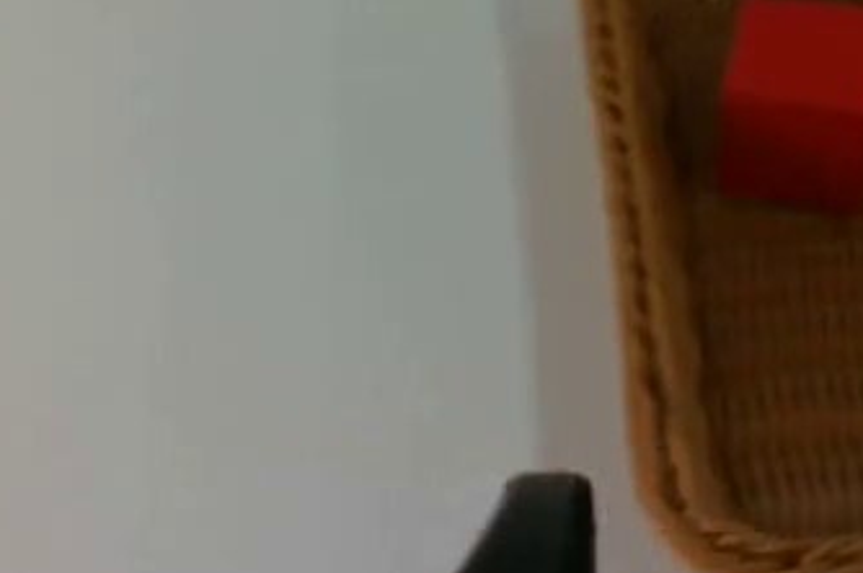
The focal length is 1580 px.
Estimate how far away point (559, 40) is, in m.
0.598
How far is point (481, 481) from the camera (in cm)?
47.3
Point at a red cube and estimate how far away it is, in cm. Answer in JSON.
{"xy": [812, 58], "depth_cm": 50.4}
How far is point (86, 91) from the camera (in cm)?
56.5
